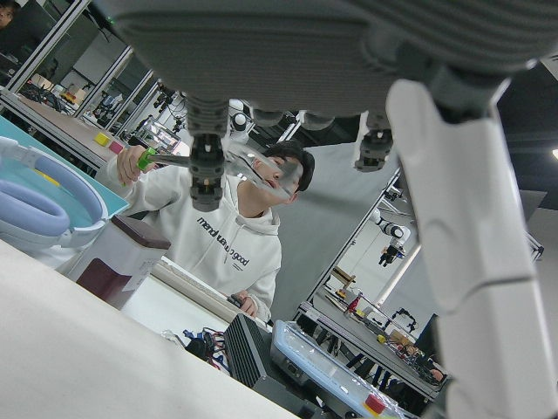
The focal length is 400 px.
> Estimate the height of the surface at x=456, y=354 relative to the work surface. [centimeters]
about 15.1cm
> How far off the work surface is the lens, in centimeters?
about 14.9cm
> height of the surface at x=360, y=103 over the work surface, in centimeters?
about 18.7cm
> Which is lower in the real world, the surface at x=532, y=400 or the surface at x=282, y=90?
the surface at x=532, y=400
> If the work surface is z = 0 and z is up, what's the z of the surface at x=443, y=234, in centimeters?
about 16.7cm
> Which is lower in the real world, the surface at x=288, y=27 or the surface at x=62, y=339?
the surface at x=62, y=339
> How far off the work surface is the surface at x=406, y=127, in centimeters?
about 18.1cm
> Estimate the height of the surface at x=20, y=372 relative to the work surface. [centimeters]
about 0.0cm
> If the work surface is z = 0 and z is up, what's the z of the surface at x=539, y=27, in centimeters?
about 20.0cm
